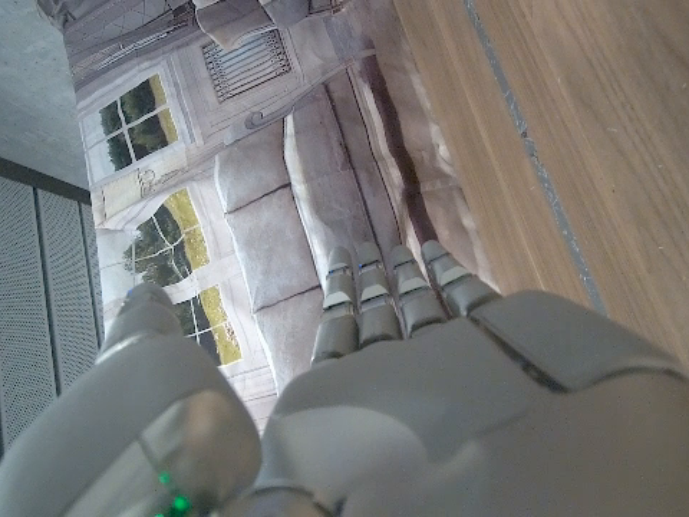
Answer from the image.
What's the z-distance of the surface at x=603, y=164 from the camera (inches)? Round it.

around 10 in

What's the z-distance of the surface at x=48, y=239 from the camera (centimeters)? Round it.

around 140 cm

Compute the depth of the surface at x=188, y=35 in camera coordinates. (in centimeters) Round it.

around 81 cm

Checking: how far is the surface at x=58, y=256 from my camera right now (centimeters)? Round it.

around 142 cm

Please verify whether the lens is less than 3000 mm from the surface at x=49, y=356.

yes

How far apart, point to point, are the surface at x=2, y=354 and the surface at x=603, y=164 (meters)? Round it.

around 1.68 m

